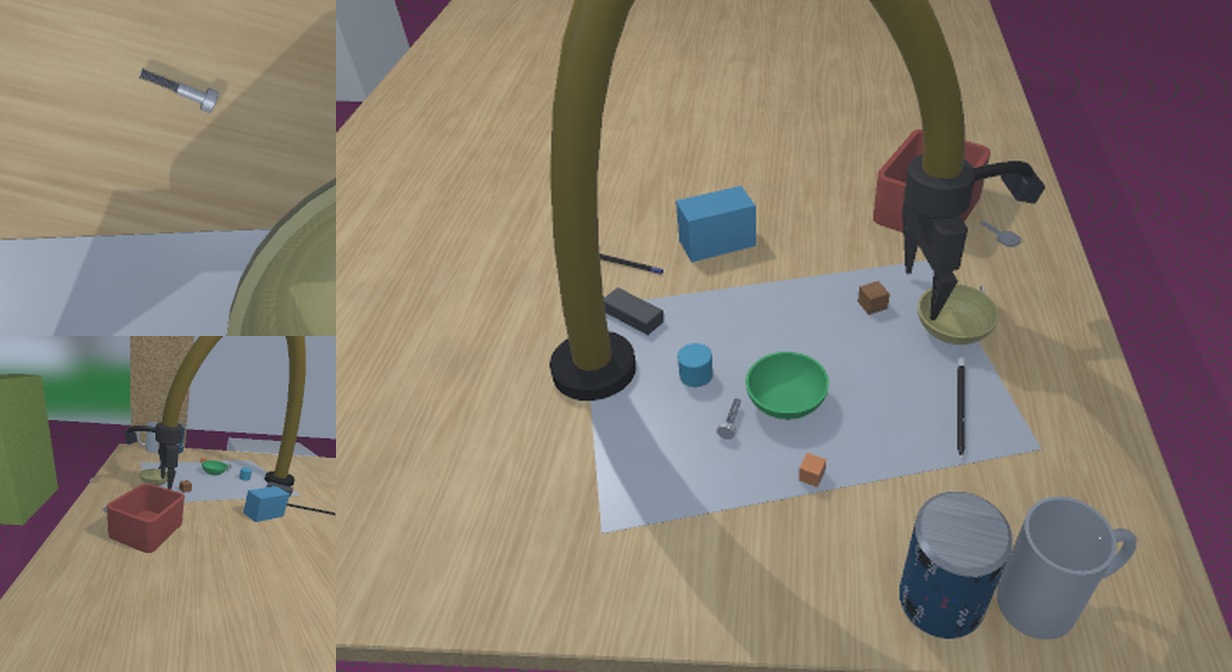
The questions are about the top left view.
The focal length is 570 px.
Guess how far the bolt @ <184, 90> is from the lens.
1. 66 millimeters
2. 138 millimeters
2

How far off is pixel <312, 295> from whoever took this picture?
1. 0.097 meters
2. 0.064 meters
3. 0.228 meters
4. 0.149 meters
4

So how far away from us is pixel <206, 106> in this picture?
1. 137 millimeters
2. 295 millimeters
1

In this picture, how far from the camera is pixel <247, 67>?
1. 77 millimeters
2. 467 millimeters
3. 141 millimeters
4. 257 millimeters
3

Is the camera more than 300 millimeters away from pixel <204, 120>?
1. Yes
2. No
2

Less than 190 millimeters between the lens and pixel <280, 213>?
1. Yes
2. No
1

